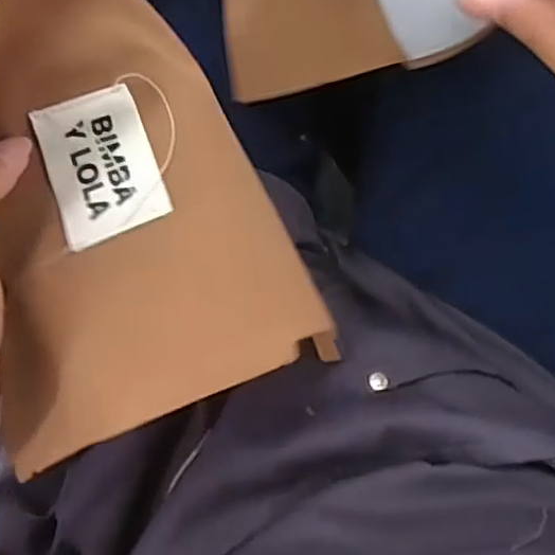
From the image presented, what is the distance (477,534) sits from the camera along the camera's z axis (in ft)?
0.839

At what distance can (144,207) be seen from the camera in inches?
10.24

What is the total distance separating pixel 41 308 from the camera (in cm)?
25.6

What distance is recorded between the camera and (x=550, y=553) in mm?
232

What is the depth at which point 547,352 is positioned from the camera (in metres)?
0.401

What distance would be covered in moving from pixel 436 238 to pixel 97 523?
246 millimetres

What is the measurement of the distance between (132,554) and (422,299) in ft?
0.656

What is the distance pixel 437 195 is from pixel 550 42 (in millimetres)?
182

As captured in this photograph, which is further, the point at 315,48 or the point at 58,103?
the point at 315,48

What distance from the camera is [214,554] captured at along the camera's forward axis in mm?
314

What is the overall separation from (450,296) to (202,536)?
0.203 m

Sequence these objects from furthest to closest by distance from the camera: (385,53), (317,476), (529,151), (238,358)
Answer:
(529,151), (385,53), (317,476), (238,358)

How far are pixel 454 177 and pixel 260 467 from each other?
0.690ft

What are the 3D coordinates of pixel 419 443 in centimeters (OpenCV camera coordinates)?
(5.9, 6.9, 30.8)

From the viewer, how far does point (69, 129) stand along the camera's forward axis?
25.8cm

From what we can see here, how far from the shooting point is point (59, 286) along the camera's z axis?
0.842 feet

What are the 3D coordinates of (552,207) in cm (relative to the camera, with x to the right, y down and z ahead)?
(15.5, -4.1, 40.4)

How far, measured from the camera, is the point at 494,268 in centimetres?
41.7

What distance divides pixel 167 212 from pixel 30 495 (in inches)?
6.91

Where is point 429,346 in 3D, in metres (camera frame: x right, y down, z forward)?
(0.075, 0.033, 0.356)

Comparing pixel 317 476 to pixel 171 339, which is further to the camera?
pixel 317 476

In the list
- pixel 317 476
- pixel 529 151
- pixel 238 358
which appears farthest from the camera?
pixel 529 151
